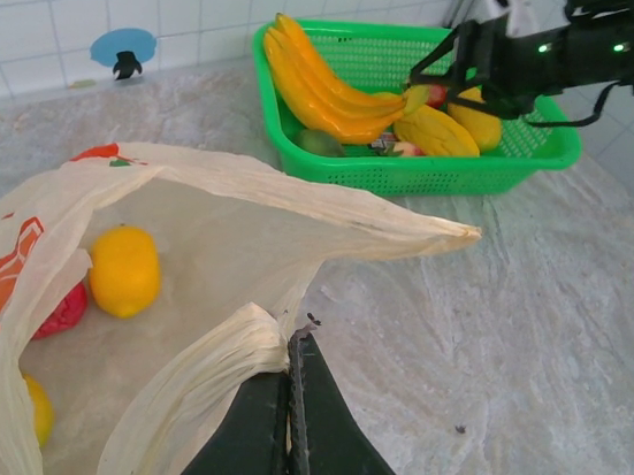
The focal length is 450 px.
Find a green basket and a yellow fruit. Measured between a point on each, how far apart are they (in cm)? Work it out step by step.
Green basket: pixel (372, 55), depth ≈ 63.6 cm
Yellow fruit: pixel (124, 276), depth ≈ 38.0 cm
Gap across the image ≈ 37.5 cm
Depth gap = 63.6 − 38.0 = 25.6 cm
Straight-line distance = √(gap across the image² + depth gap²) = √(37.5² + 25.6²) = 45.4 cm
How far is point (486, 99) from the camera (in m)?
0.465
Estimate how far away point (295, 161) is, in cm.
45.1
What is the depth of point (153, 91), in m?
0.615
